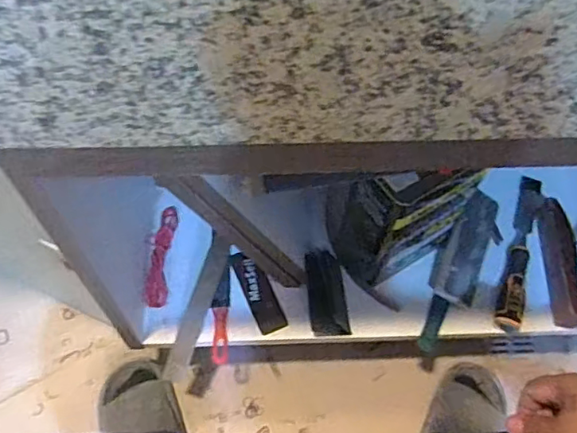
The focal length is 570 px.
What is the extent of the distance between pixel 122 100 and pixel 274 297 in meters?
0.545

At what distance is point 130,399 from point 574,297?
677 mm

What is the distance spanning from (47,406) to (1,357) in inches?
5.33

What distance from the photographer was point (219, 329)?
2.610 feet

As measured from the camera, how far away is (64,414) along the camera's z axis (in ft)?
2.921

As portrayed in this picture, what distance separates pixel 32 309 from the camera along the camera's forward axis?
0.994 metres

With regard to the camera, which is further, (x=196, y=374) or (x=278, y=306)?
(x=196, y=374)

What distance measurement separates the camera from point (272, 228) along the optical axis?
86.6cm

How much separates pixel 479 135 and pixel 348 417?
0.669 m

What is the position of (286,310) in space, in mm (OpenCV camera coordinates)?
(-2, 134, 812)

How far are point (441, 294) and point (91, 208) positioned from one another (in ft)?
1.704

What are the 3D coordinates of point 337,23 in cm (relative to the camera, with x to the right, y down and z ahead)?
(2.4, -9.4, 27.7)

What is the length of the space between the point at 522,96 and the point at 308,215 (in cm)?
57.0

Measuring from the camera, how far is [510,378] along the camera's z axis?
96.2 cm

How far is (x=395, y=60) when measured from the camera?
30.0cm

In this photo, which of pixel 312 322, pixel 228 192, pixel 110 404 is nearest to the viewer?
pixel 228 192

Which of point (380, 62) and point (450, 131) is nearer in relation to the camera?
point (380, 62)

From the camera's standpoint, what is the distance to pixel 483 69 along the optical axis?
0.309 m

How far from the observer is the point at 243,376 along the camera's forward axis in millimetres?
932

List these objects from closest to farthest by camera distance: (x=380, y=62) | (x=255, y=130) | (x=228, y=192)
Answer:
(x=380, y=62) < (x=255, y=130) < (x=228, y=192)

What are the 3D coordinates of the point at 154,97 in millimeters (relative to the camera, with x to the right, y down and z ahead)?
(-75, -66, 317)

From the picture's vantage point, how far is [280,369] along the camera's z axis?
0.944 metres

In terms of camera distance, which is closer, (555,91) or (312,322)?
(555,91)
